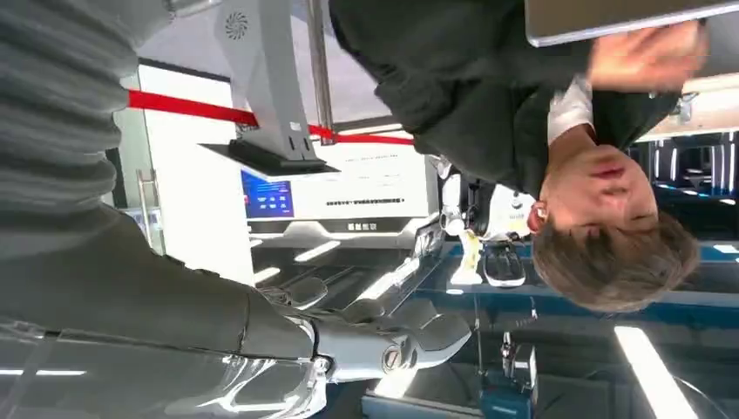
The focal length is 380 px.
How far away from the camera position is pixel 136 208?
2825 millimetres

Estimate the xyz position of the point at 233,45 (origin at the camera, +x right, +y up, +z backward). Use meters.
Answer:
(-0.470, 0.569, -1.283)

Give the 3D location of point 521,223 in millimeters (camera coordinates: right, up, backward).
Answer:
(742, -58, -1846)

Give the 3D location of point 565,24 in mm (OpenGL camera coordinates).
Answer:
(71, 69, -137)

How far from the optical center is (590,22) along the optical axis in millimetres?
133

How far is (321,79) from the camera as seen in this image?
1856mm

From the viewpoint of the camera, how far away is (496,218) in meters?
1.81

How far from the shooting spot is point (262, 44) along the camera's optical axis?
1242 millimetres

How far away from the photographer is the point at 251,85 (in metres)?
1.28

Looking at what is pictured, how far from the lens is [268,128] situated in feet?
4.17

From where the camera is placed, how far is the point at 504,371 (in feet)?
6.44

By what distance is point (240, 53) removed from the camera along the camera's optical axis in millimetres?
1278
